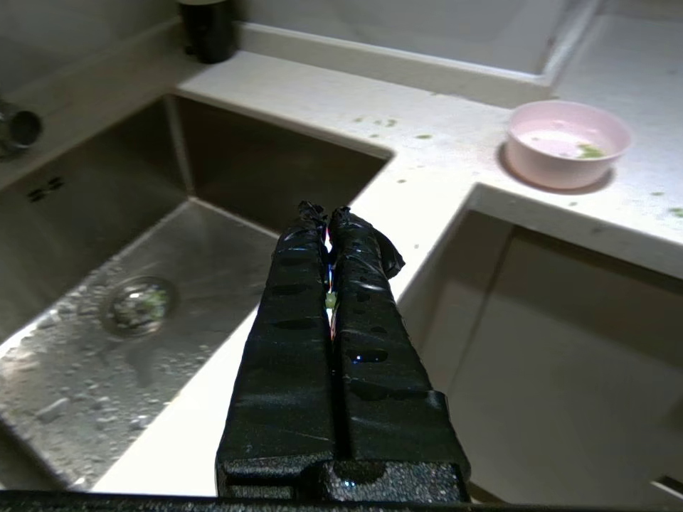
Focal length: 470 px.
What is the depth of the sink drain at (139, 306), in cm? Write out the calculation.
Physical span: about 10.6 cm
Edges: (104, 306), (173, 306)
Span in pixels = 173 - 104 = 69 px
Distance = focal length * physical span / span in pixels = 470 * 10.6 / 69 = 72.2 cm
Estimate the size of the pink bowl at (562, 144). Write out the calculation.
Physical span: about 11.5 cm
Edges: (508, 136), (622, 154)
Span in pixels = sqrt((622 - 508)^2 + (154 - 136)^2) = 115 px
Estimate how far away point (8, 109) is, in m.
0.54
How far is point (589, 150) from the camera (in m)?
0.51
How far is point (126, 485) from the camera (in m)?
0.31
